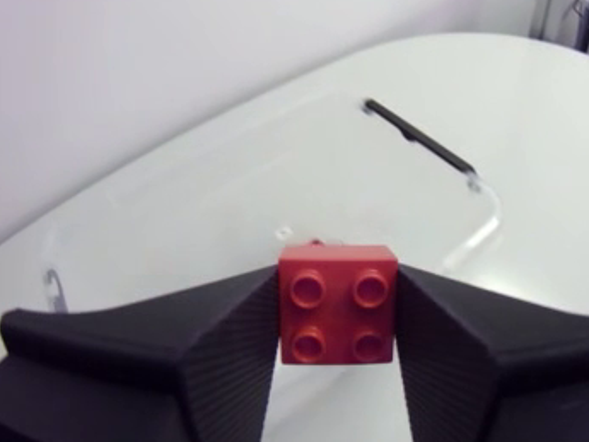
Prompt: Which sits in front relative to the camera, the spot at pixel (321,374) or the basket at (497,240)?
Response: I can't spot any basket.

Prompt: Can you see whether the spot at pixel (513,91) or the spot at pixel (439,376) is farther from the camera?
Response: the spot at pixel (513,91)

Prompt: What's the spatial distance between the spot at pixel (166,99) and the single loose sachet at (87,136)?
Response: I can't spot any single loose sachet.

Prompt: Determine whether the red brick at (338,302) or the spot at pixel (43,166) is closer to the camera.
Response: the red brick at (338,302)

